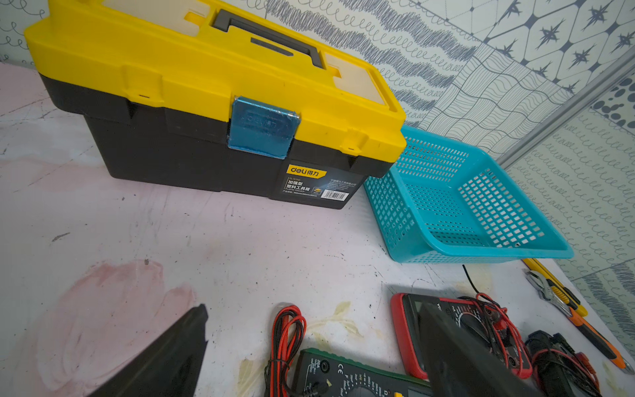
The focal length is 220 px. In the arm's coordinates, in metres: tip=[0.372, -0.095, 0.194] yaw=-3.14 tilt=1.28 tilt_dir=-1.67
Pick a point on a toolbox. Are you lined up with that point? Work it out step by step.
Toolbox: pixel (217, 102)
Spot straight below the gripper: (254, 383)
Offset right in the picture ≈ -0.089 m
Offset up in the picture ≈ 0.167 m
Picture right, in the arm's axes = (cos(yaw), sin(yaw)) = (cos(-3.14), sin(-3.14)) = (-1.000, -0.002)
Picture up, in the arm's axes = (-sin(yaw), cos(yaw)) = (0.002, -1.000)
Move = offset right × picture right + offset up × picture up = -0.089 × (-1.000, -0.002) + 0.167 × (0.002, -1.000) = (0.089, -0.167) m
Target = tip + move = (0.372, -0.095) + (0.089, -0.167) = (0.461, -0.262) m
Distance to move = √(0.089² + (-0.167)²) = 0.189 m
Lined up (within 0.02 m)? 0.189 ≥ 0.02, so no
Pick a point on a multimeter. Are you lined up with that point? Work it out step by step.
Multimeter: pixel (464, 312)
Spot straight below the gripper: (254, 383)
Offset right in the picture ≈ 0.269 m
Offset up in the picture ≈ 0.081 m
Picture right, in the arm's axes = (cos(yaw), sin(yaw)) = (cos(-3.14), sin(-3.14)) = (-1.000, -0.002)
Picture up, in the arm's axes = (-sin(yaw), cos(yaw)) = (0.002, -1.000)
Move = offset right × picture right + offset up × picture up = 0.269 × (-1.000, -0.002) + 0.081 × (0.002, -1.000) = (-0.269, -0.082) m
Target = tip + move = (0.372, -0.095) + (-0.269, -0.082) = (0.103, -0.177) m
Distance to move = √((-0.269)² + (-0.082)²) = 0.281 m
Lined up (within 0.02 m)? 0.281 ≥ 0.02, so no
